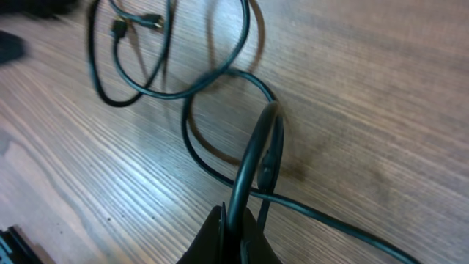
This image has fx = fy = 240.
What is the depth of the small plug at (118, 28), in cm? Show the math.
Actual span ≈ 2.4 cm
Edges: (115, 40), (122, 19)
Span in the image = sqrt((122 - 115)^2 + (40 - 19)^2) = 22 px
Depth = focal length * actual span / span in the image = 240 * 2.4 / 22 = 26.2 cm
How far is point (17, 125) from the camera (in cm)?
35.1
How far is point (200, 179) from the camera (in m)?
0.223
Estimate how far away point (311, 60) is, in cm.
18.1
